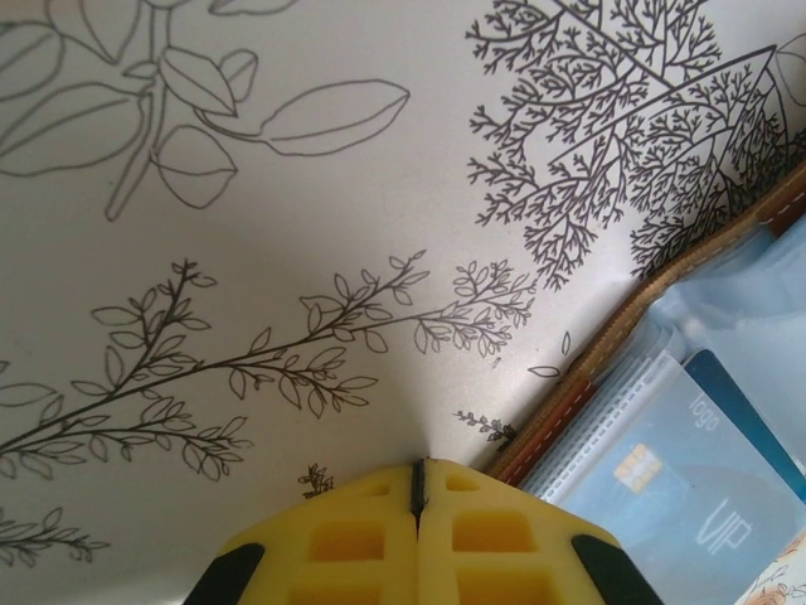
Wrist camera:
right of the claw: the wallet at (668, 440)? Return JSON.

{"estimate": true}

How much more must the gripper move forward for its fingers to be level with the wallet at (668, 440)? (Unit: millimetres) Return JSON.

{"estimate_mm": 8}

